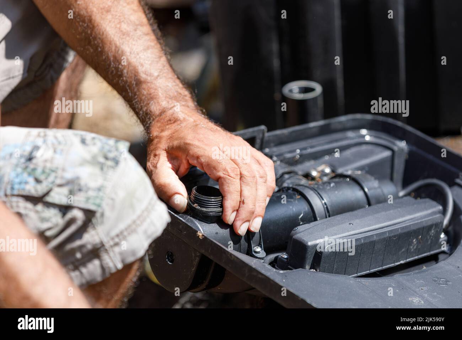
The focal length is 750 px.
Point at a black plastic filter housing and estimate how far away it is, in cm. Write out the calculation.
Location: (318, 203)
Endpoints: (261, 224), (389, 180)
Span in pixels = sqrt((389 - 261)**2 + (224 - 180)**2) = 135 px
Real span ~ 14.4 cm
Depth = focal length * real span / span in pixels = 750 * 14.4 / 135 = 80.0 cm
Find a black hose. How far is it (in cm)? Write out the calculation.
Location: (443, 190)
Endpoints: (414, 181), (453, 209)
Span in pixels = sqrt((453 - 414)**2 + (209 - 181)**2) = 48 px
Real span ~ 5.5 cm
Depth = focal length * real span / span in pixels = 750 * 5.5 / 48 = 85.9 cm
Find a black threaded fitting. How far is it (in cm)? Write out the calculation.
Location: (206, 203)
Endpoints: (194, 186), (217, 219)
Span in pixels = sqrt((217 - 194)**2 + (219 - 186)**2) = 40 px
Real span ~ 4.0 cm
Depth = focal length * real span / span in pixels = 750 * 4.0 / 40 = 75.0 cm
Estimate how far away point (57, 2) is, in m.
0.945
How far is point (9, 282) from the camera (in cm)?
58.8
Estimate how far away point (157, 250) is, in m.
0.782
